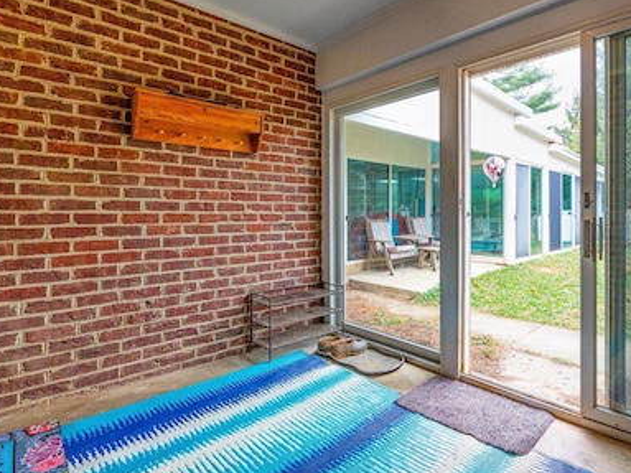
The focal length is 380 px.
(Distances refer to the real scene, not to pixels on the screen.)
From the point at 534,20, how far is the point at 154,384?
328cm

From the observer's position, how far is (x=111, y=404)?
2.61 meters

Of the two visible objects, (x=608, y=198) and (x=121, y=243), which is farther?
(x=121, y=243)

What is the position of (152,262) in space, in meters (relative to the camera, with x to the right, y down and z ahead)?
(-1.04, 0.16, 2.90)

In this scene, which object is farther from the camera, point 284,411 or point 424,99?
point 424,99

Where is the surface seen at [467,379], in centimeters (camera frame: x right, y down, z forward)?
(104, 96, 245)

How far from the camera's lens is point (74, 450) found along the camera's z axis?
84.1 inches

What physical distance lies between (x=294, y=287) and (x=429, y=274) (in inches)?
88.9

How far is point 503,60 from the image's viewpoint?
2.13 m

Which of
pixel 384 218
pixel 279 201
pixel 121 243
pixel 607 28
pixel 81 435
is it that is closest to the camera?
pixel 607 28

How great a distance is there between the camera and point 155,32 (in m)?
2.78

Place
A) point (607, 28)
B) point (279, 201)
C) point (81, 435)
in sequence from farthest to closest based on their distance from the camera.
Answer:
point (279, 201)
point (81, 435)
point (607, 28)

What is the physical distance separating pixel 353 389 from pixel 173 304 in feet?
4.60

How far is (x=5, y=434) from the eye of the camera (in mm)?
2345

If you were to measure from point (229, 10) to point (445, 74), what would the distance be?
5.62 feet

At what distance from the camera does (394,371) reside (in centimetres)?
273

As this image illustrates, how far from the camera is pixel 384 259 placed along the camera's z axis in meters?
4.54

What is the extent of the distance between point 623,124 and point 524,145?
233 inches

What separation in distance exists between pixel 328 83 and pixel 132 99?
151cm

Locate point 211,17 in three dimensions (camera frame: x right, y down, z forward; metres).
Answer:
(-0.73, -1.65, 2.97)

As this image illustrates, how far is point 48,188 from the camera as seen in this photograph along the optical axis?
2565 mm

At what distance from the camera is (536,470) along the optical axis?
61.8 inches

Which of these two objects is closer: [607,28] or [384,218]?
[607,28]
